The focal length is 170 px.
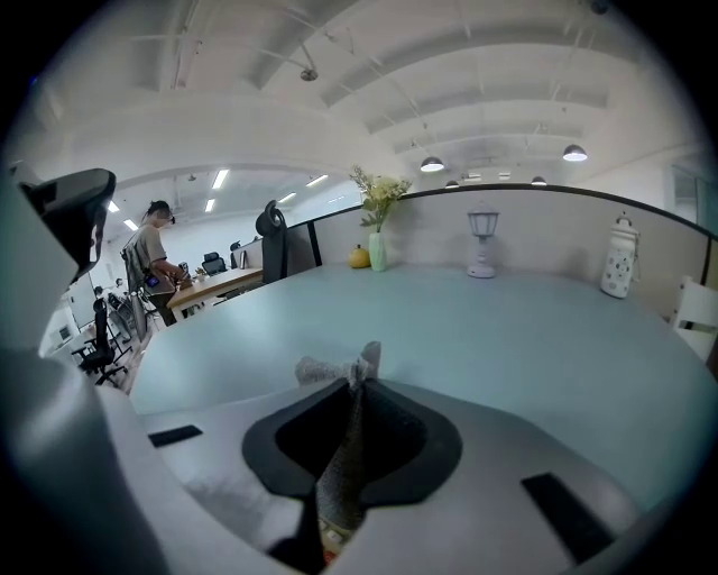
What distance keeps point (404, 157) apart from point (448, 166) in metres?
1.57

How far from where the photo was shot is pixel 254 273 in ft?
3.75

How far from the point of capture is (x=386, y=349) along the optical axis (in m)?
0.20

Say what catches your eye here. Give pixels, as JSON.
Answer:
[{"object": "grey cloth", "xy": [343, 483]}]

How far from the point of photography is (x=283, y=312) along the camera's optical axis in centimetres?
34.6

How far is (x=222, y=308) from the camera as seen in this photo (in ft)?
1.44

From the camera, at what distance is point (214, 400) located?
0.466 feet

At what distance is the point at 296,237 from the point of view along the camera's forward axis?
95.1 cm

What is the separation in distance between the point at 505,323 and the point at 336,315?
0.902ft

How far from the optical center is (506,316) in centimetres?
21.1

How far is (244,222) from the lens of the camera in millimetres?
4614

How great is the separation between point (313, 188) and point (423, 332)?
6.07 metres

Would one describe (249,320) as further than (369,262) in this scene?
No

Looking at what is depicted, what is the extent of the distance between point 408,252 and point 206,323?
2.183 ft

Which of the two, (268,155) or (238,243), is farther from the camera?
(238,243)

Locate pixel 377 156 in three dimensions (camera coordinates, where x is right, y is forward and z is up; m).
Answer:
(0.482, 3.639, 3.512)

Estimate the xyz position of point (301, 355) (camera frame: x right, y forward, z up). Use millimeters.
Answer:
(-75, 208, -81)
